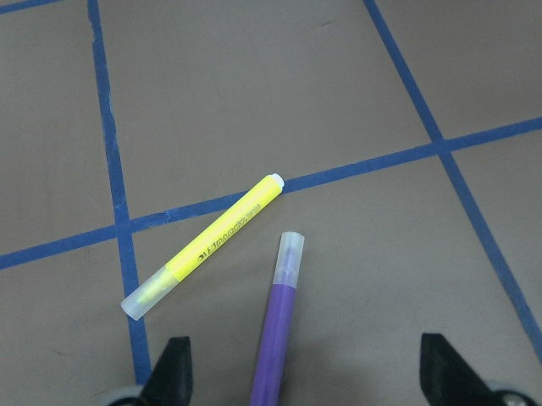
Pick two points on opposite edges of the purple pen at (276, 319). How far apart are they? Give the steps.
Real span ≈ 1.4 cm
Edge pixels: (266, 317), (289, 322)
Apparent span = √((289 − 266)² + (322 − 317)²) = 24 px
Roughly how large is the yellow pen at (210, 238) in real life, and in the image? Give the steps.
Real span ≈ 13.2 cm
Edge pixels: (126, 313), (280, 177)
Apparent span = √((280 − 126)² + (313 − 177)²) = 205 px
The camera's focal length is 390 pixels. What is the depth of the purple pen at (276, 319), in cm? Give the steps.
Distance from the camera = focal length × real span ÷ apparent span = 390 × 1.4 ÷ 24 = 22.8 cm
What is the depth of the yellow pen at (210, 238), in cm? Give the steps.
Distance from the camera = focal length × real span ÷ apparent span = 390 × 13.2 ÷ 205 = 25.1 cm
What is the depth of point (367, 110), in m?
0.300
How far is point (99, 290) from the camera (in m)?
0.254
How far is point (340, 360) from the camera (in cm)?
23.4
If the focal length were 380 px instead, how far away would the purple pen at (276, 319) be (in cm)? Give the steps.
Distance from the camera = focal length × real span ÷ apparent span = 380 × 1.4 ÷ 24 = 22.2 cm
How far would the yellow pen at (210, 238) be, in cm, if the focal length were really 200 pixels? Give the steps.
Distance from the camera = focal length × real span ÷ apparent span = 200 × 13.2 ÷ 205 = 12.9 cm
